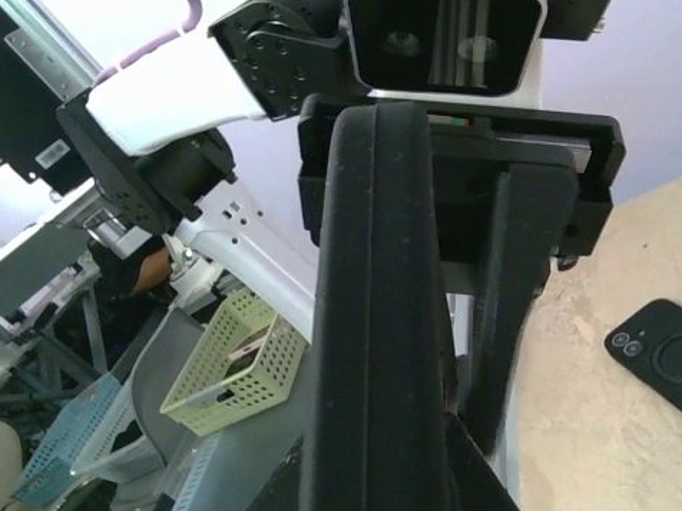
Give the range difference of the point at column 73, row 278 relative to the point at column 59, row 266.
=> 2776 mm
Give the depth of the point at column 255, row 22 relative to the camera.
=> 262 mm
Measured from the camera, is the point at column 102, row 463 farther than the point at column 69, row 106?
=> yes
